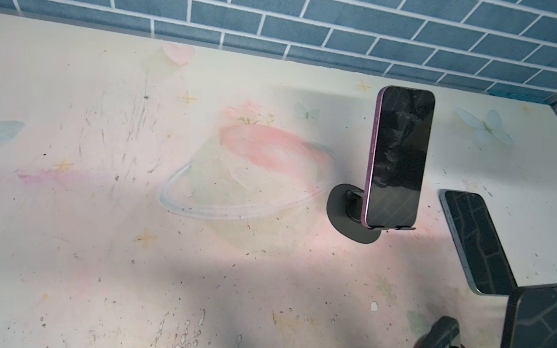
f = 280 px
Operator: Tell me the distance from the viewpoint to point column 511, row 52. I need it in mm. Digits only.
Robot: 679
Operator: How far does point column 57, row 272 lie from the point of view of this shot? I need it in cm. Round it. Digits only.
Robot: 25
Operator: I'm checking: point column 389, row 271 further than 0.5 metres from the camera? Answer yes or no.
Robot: No.
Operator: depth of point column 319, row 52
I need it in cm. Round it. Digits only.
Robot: 60
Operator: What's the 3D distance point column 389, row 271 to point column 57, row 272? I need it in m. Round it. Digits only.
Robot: 0.40
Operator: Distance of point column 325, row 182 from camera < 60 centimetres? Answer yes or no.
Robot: Yes.
